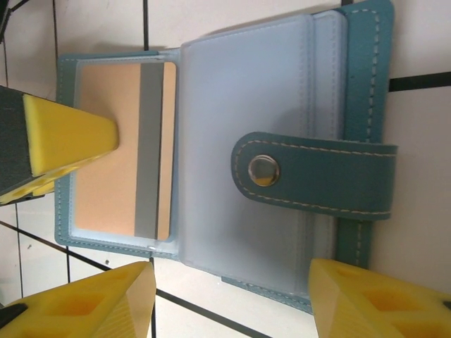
Query: Scanning this image left to right, as in English, would you reach the strap at column 339, row 179 before or after the centre?
Result: after
Query: Which horizontal direction in the image must a gripper holding the metal snap at column 263, row 170 go to deliver it to the strap at column 339, row 179, right or left?
Result: right
